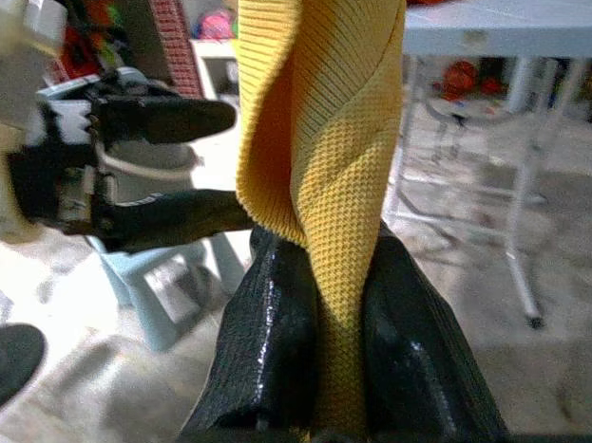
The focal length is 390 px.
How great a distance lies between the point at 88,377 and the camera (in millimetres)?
991

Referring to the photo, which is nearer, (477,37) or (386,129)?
(386,129)

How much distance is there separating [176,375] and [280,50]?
1.03 metres

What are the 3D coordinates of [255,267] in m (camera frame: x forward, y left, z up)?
(0.065, 0.007, -0.008)

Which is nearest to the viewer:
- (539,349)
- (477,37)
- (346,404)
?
(346,404)

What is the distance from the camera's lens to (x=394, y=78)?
0.226 feet

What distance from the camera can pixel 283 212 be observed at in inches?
2.75

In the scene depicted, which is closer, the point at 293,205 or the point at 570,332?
the point at 293,205

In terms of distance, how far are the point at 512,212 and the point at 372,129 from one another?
1.08 meters

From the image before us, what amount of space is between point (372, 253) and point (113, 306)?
1258 millimetres

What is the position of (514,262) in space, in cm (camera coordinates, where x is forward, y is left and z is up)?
(100.5, -56.6, -10.6)

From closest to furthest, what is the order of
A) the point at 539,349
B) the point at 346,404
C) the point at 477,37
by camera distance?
the point at 346,404, the point at 477,37, the point at 539,349

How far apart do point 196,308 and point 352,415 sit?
112.1cm

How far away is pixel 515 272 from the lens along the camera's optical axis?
1.00 m

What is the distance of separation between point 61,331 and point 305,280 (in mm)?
1284

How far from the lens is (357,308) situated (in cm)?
6.3

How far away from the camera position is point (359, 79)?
0.06m

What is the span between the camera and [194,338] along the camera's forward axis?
3.419ft

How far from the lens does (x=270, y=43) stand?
64 millimetres

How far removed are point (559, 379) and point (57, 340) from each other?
1.27m

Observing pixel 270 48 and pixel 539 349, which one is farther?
pixel 539 349

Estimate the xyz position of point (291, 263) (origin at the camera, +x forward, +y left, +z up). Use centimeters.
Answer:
(6.5, 0.1, -0.7)

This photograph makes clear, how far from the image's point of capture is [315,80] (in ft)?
0.21
